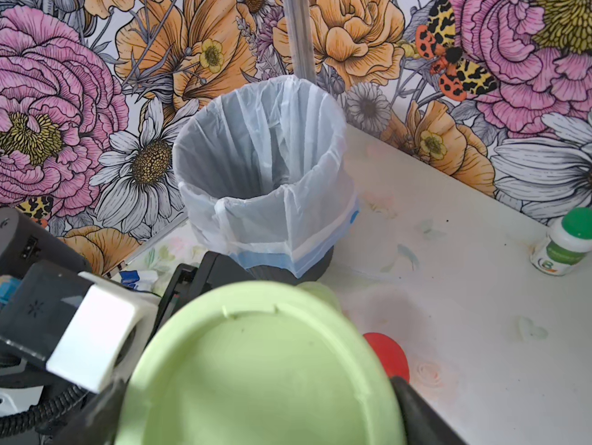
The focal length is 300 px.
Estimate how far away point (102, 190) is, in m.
0.649
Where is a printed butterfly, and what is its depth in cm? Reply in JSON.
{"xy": [464, 78], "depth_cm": 49.5}
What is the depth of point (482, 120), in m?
0.509
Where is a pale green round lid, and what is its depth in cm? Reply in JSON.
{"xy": [261, 393], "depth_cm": 8.2}
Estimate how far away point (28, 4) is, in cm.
44.6
